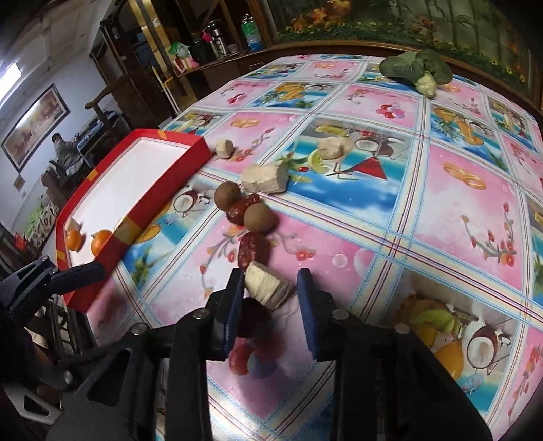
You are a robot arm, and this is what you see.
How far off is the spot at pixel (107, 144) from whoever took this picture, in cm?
Looks like 279.5 cm.
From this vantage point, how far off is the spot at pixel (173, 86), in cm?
Its depth is about 163.6 cm.
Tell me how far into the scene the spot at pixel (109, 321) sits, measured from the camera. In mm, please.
Maybe 141 mm.
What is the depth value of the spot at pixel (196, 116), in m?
0.356 m, roughly.
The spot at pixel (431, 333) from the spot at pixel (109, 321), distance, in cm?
It comes to 25.8 cm.
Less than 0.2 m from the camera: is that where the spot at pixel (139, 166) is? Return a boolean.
False
